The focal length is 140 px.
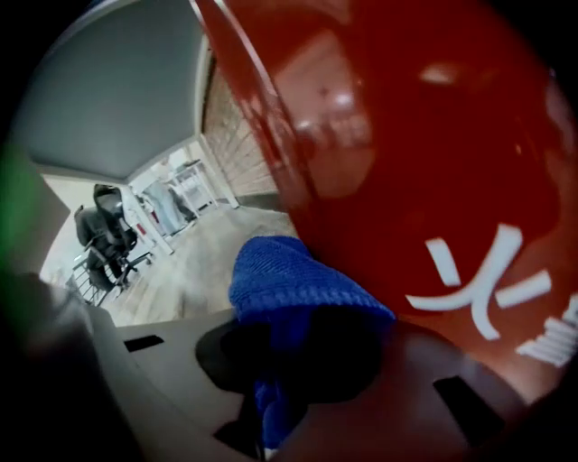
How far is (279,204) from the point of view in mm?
591

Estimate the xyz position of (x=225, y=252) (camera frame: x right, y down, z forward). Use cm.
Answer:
(-26.0, 7.8, 50.4)

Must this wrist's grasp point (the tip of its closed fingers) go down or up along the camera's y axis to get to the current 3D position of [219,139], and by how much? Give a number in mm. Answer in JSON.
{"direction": "up", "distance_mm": 614}

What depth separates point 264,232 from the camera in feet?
1.643

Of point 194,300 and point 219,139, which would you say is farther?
point 219,139

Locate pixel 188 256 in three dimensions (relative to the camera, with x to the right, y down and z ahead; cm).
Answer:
(-58.7, 13.9, 66.7)

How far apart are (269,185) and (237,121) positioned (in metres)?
0.293

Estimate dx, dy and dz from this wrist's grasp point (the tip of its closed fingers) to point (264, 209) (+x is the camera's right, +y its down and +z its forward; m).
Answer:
(-0.143, -0.177, 0.627)

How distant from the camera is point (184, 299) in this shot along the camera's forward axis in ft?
1.147

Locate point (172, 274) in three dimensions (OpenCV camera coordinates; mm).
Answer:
(-610, 217, 552)

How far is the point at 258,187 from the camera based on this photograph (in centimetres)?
65.8

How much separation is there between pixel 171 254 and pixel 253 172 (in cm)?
100.2

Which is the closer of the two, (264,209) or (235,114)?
(235,114)

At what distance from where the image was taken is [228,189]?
1.142 meters

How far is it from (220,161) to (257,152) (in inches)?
26.11

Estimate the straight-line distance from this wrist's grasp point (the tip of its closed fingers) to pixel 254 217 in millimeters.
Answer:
632

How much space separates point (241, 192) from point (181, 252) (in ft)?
1.981

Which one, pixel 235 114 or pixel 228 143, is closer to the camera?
pixel 235 114

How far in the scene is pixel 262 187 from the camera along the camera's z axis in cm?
62.8

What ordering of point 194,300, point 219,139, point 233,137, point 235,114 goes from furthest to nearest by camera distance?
point 219,139 > point 233,137 > point 235,114 > point 194,300

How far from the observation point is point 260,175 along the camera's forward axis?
568 mm

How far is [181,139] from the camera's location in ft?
2.410

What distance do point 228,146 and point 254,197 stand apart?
0.327 metres

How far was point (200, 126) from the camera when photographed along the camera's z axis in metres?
0.709

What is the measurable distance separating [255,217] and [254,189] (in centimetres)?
15.5

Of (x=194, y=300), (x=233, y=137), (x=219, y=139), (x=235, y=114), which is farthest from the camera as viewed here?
(x=219, y=139)
